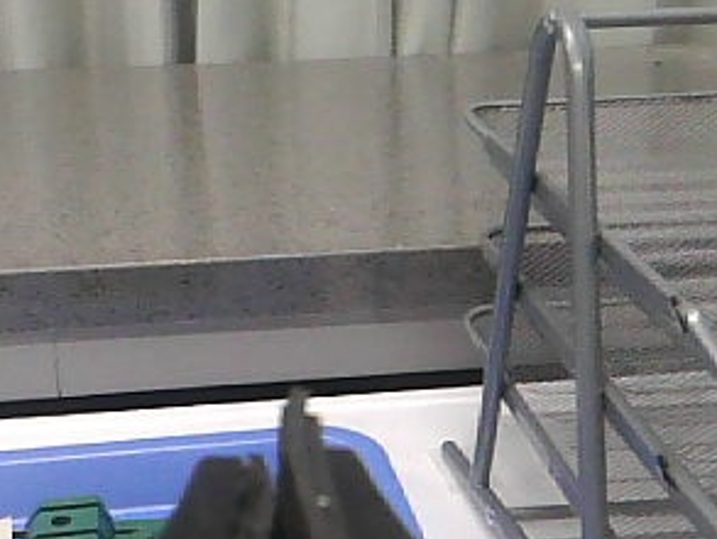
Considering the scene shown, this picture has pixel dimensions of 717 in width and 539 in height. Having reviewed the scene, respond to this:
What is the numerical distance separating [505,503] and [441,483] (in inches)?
1.70

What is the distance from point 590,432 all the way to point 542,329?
82mm

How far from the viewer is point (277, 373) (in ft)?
2.471

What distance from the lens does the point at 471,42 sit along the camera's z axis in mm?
1341

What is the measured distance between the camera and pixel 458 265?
739 millimetres

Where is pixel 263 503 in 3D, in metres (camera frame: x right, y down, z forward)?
(-0.009, 0.022, 0.112)

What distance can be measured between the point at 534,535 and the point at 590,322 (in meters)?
0.185

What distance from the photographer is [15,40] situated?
4.062 feet

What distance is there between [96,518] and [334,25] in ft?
2.803

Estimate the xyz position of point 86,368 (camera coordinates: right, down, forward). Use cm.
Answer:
(-16.6, 6.1, 72.6)

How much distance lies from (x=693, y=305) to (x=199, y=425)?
0.382 metres

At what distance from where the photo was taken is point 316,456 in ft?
0.382

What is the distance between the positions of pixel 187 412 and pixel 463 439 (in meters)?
0.167

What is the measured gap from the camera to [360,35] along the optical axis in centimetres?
130.0

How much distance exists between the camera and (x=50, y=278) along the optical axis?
0.693 metres

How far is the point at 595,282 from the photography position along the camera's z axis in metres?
0.449

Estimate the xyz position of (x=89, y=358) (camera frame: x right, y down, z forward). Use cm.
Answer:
(-16.4, 5.5, 72.3)

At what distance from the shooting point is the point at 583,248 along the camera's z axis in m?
0.448
